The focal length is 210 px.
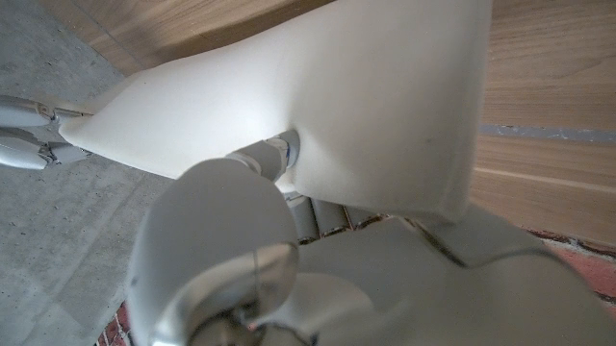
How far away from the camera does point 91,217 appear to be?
782mm

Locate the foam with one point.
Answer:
(318, 106)

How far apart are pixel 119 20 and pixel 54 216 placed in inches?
25.25

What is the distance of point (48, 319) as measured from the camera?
0.745 m

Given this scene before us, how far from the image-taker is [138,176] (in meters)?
0.868

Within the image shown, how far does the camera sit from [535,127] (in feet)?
0.853

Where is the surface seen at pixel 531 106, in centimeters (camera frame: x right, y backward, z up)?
(25.7, -24.1, 7.5)

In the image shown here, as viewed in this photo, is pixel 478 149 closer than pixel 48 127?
Yes

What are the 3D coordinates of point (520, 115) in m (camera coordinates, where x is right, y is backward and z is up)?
(0.260, -0.257, 0.069)

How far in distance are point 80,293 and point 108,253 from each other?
0.146 metres

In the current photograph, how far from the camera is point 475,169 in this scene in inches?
14.32

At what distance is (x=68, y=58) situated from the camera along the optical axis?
2.213 ft

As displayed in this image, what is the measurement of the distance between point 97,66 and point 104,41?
170mm

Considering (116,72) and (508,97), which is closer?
(508,97)

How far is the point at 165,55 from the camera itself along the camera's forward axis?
52.1 cm

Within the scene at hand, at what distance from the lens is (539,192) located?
1.122 ft

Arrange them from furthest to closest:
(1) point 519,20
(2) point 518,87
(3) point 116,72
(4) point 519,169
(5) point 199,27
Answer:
(3) point 116,72
(5) point 199,27
(4) point 519,169
(2) point 518,87
(1) point 519,20

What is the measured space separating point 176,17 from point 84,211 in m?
0.763
